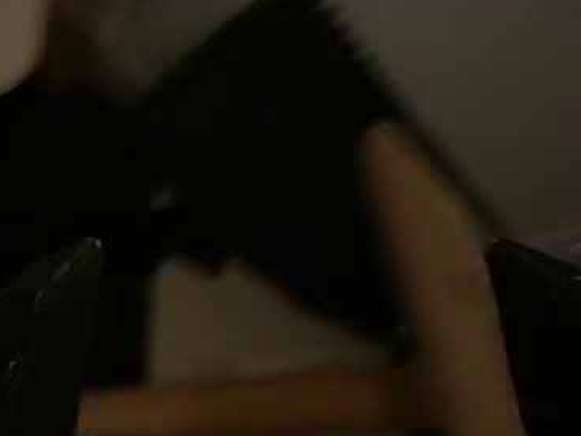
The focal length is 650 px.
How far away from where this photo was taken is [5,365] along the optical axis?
0.074 metres

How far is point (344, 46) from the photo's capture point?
3.573 feet

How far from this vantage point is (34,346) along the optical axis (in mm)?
78

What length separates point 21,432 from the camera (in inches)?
2.87

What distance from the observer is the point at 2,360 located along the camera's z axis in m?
0.075

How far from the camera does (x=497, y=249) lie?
107 millimetres

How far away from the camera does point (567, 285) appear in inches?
3.54

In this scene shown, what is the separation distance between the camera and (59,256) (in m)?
0.098

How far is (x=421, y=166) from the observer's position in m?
0.474
